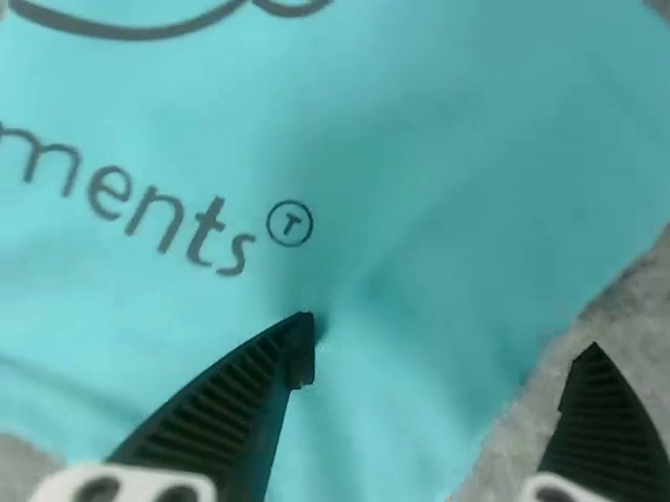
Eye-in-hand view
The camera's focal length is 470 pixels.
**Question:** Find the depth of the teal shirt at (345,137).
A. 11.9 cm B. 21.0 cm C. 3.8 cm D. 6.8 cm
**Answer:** A. 11.9 cm

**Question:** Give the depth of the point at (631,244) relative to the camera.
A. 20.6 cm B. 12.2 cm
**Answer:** B. 12.2 cm

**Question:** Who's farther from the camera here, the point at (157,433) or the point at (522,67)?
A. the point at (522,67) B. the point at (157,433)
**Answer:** A. the point at (522,67)

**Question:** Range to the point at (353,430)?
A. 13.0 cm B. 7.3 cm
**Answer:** A. 13.0 cm

